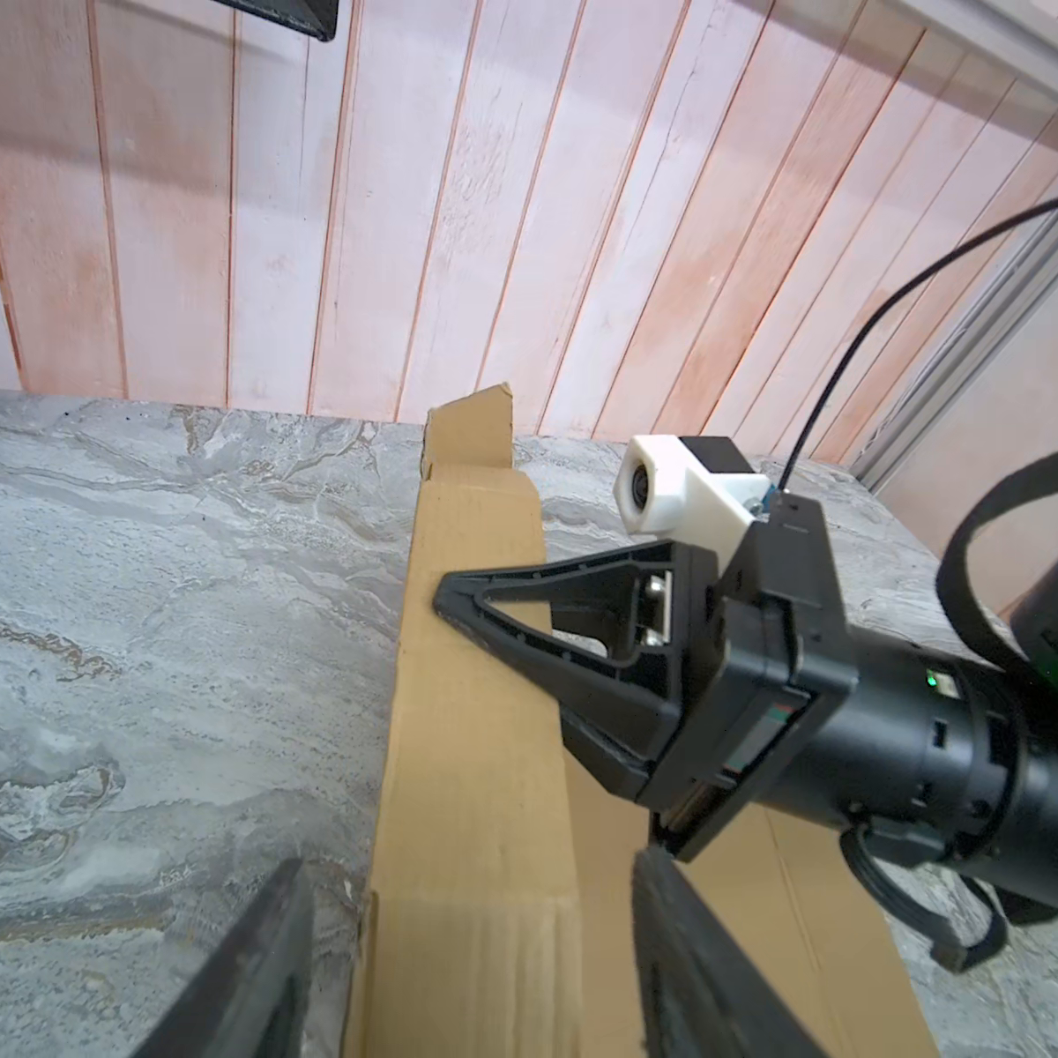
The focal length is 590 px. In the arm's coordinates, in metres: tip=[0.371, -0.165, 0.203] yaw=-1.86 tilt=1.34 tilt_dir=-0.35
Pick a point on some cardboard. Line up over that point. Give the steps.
Cardboard: pixel (496, 938)
Going straight down, the gripper lands at: (404, 991)
Offset right in the picture ≈ 0.018 m
Offset up in the picture ≈ 0.009 m
Picture right, in the arm's axes = (cos(yaw), sin(yaw)) = (cos(-1.86), sin(-1.86)) = (-0.285, -0.958)
Picture up, in the arm's axes = (-sin(yaw), cos(yaw)) = (0.958, -0.285)
Move = offset right * picture right + offset up * picture up = 0.018 * (-0.285, -0.958) + 0.009 * (0.958, -0.285) = (0.003, -0.020) m
Target = tip + move = (0.371, -0.165) + (0.003, -0.020) = (0.374, -0.185) m
Distance to move = sqrt(0.003^2 + (-0.020)^2) = 0.02022 m
Lined up already (within 0.02 m)? 0.02022 >= 0.02, so no
